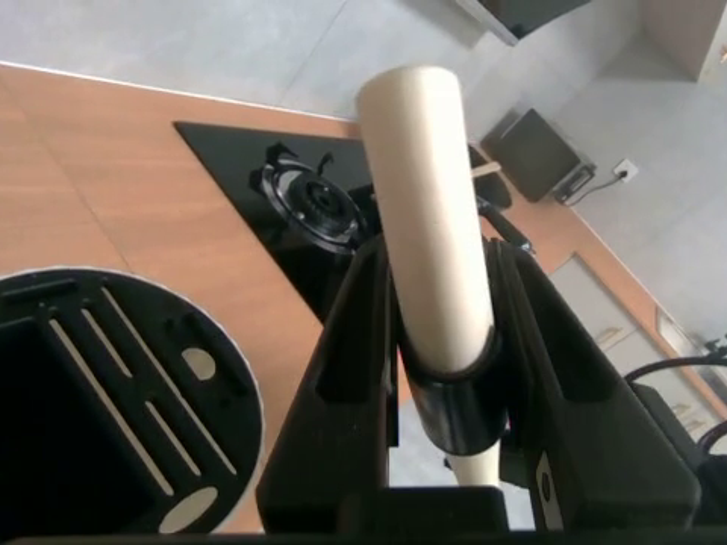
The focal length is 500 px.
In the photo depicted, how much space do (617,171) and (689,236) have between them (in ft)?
1.12

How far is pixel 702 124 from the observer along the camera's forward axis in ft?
5.08

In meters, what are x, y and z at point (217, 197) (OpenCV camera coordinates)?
(-0.191, -0.098, 0.665)

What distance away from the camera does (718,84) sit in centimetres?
150.5

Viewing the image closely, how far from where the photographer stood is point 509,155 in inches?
64.35

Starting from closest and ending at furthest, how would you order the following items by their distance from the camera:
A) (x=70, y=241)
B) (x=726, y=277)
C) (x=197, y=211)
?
1. (x=70, y=241)
2. (x=197, y=211)
3. (x=726, y=277)

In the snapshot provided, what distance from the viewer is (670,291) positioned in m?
1.68

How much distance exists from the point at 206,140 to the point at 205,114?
0.06 m

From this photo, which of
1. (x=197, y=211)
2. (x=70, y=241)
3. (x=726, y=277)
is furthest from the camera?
(x=726, y=277)

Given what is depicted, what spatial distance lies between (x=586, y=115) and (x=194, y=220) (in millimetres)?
1609

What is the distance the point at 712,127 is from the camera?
1.53m

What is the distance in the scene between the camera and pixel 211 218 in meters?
0.65

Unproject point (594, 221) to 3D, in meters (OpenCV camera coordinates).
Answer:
(0.875, -0.193, 1.791)

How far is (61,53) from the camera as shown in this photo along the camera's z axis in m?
0.64

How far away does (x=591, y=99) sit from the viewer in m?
1.73

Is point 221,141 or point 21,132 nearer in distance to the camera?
point 21,132

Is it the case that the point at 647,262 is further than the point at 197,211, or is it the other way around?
the point at 647,262

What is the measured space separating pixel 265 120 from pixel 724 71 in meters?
1.53

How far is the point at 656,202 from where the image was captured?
166.5cm

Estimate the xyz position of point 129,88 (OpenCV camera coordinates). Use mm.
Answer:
(-320, -253, 701)

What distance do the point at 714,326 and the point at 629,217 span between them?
0.49m

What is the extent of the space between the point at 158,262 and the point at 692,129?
5.724ft
